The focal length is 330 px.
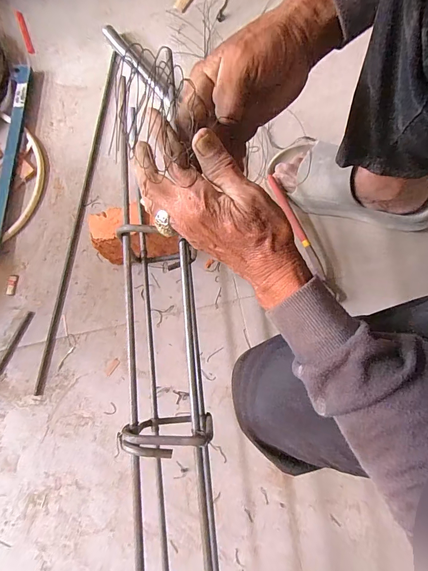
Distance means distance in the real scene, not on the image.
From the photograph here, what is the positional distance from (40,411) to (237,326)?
328mm

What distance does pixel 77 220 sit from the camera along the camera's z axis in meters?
0.568

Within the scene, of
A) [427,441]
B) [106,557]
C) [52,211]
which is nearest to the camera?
[427,441]

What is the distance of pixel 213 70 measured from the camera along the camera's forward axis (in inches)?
10.47

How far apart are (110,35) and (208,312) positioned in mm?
554

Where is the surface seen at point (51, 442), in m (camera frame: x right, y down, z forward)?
(-0.243, 0.235, 0.491)

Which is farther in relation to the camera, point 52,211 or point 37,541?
point 52,211

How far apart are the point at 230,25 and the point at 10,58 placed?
421 millimetres

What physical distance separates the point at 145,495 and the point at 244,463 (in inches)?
6.06

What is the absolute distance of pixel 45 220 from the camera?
56.6 cm

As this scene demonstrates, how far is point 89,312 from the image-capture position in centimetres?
53.2

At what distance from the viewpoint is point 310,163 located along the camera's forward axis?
0.516 metres

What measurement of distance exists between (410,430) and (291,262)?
0.139 m

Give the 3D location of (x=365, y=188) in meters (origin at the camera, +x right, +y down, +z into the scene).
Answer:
(0.218, -0.140, 0.474)

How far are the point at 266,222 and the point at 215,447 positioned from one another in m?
0.375

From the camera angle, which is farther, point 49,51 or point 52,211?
point 49,51

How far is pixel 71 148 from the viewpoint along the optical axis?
0.597 meters

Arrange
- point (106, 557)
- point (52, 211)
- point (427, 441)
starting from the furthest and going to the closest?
point (52, 211), point (106, 557), point (427, 441)

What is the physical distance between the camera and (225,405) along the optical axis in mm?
502

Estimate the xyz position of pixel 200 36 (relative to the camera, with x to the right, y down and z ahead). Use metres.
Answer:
(-0.025, -0.477, 0.631)

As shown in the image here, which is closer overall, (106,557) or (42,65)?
(106,557)

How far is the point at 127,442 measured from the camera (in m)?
0.296

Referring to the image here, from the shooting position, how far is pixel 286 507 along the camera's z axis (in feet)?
1.530
